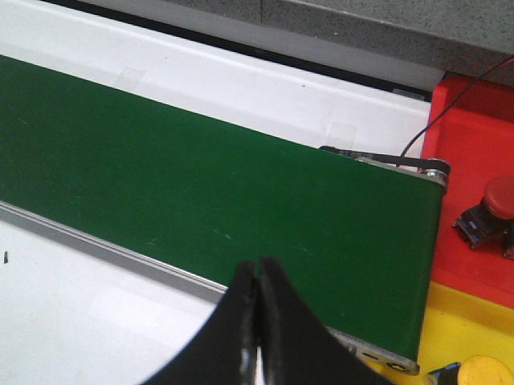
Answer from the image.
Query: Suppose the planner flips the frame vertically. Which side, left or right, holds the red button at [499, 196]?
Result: right
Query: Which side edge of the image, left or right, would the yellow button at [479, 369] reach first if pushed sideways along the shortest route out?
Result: right
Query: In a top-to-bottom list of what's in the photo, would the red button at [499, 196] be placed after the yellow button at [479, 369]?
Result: no
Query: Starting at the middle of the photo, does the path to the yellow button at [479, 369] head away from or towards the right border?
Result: towards
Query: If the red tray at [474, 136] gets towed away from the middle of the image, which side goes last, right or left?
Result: left
